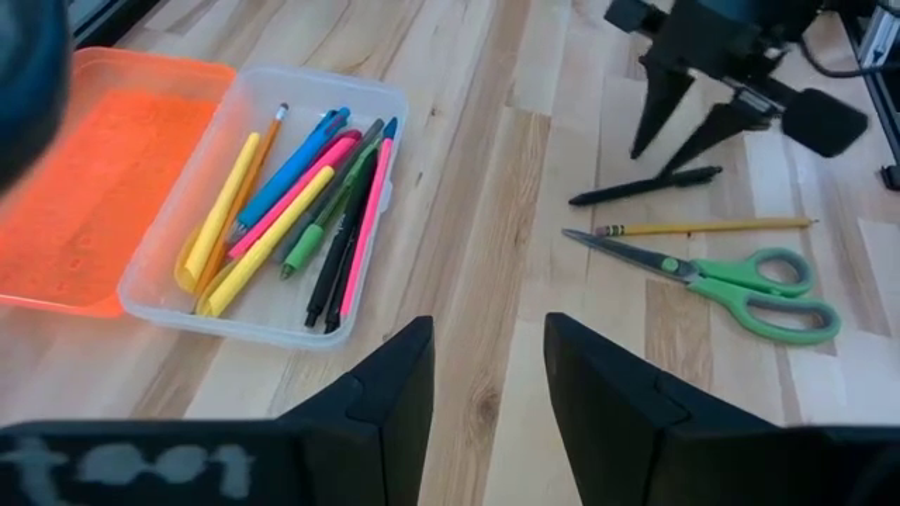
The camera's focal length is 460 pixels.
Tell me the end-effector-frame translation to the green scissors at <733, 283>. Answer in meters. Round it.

In the end effector's own frame, reaching the green scissors at <733, 283> takes a move of 0.19 m to the right, 0.07 m down and 0.20 m forward.

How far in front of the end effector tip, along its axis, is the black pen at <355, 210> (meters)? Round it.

The fingertips would draw level with the black pen at <355, 210> after a forward move of 0.21 m.

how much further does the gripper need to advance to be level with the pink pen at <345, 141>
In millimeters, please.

Moving straight along its axis, the tool tip reaches the level of the pink pen at <345, 141> after 263 mm.

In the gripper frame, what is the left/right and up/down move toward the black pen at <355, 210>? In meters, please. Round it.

The alignment correction needed for the black pen at <355, 210> in the gripper frame is 0.08 m to the left and 0.02 m down.

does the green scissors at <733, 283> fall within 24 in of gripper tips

Yes.

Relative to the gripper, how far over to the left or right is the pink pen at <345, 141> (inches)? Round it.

To be in line with the pink pen at <345, 141>, the fingertips should slide 4 in to the left.

